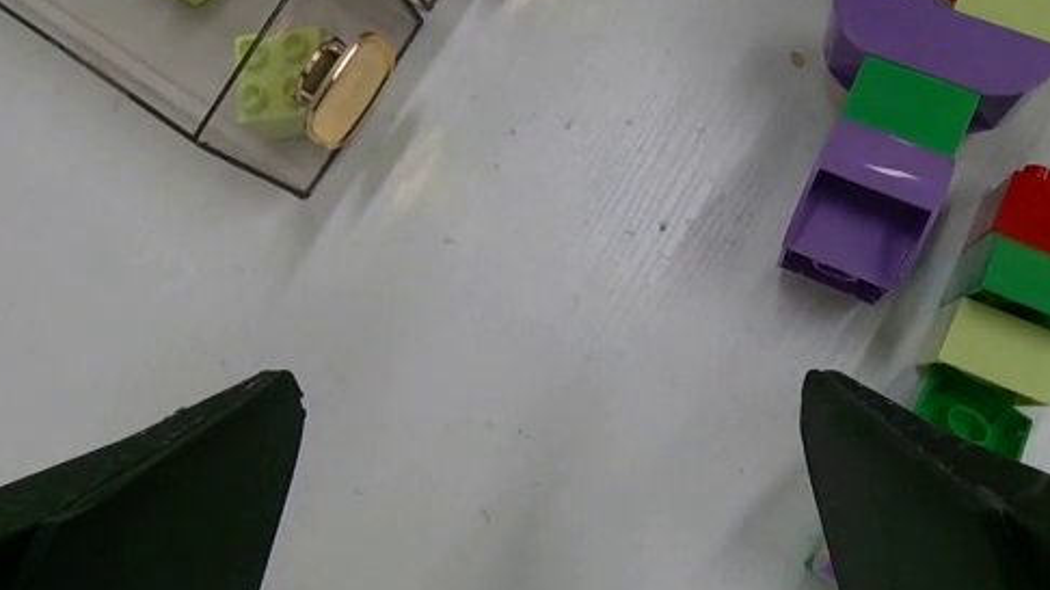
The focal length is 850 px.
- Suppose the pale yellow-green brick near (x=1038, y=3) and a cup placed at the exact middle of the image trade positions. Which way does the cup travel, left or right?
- right
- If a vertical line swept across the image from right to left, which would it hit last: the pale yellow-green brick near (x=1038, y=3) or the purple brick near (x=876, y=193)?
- the purple brick
